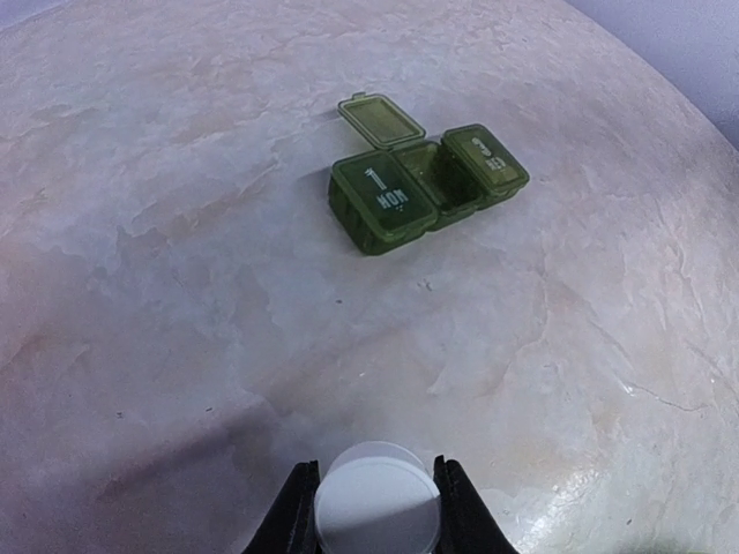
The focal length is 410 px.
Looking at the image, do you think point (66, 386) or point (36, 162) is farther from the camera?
point (36, 162)

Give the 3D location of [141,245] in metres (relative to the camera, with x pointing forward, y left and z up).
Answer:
(0.147, 0.093, 0.013)

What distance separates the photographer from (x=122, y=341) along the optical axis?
127 millimetres

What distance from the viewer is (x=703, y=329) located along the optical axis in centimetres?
19.0

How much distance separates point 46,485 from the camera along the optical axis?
0.311ft

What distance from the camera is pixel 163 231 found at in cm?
15.2

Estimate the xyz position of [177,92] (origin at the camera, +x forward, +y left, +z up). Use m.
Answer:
(0.196, 0.109, 0.104)

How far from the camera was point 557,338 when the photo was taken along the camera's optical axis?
0.541ft

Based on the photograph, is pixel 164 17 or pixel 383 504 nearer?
pixel 383 504

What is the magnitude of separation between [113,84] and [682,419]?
14.46 inches

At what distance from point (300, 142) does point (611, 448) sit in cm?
20.2

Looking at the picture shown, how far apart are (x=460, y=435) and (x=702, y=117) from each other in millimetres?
560

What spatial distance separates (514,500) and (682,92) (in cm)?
66.7

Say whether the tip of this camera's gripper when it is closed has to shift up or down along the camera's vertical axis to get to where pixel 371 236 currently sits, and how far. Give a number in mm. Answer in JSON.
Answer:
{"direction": "up", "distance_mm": 66}

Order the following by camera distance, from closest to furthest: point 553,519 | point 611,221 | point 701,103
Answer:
point 553,519
point 611,221
point 701,103

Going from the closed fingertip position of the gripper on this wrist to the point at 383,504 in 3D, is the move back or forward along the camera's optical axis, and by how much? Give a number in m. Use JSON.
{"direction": "back", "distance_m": 0.022}

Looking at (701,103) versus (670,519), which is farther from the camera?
(701,103)

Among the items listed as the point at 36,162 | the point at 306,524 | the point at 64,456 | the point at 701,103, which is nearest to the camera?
the point at 306,524

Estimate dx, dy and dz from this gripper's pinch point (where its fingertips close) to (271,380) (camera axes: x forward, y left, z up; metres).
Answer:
(0.039, 0.035, 0.016)

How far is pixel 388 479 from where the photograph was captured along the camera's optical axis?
0.075 m

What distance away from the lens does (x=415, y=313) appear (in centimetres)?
15.7

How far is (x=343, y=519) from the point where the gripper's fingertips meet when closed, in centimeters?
2.4

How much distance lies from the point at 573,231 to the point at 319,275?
0.139m

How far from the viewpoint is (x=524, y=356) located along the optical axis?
0.517ft

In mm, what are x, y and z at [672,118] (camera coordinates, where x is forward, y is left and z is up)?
(342, -335, 177)

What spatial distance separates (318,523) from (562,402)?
11.9 cm

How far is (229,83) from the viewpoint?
8.13 inches
